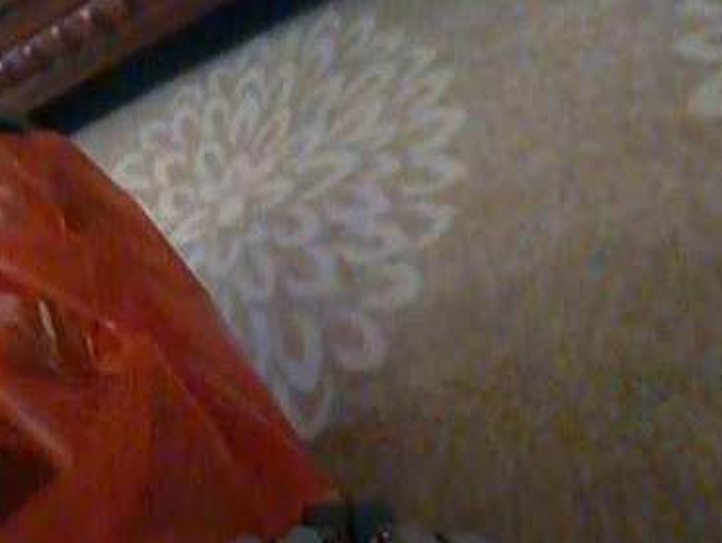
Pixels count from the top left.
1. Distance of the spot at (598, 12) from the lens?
550 mm
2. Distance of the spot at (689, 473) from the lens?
339 mm
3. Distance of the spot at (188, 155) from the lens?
687 mm
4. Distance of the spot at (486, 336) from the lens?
430 mm
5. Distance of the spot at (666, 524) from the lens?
331 mm
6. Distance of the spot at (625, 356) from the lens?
386 mm
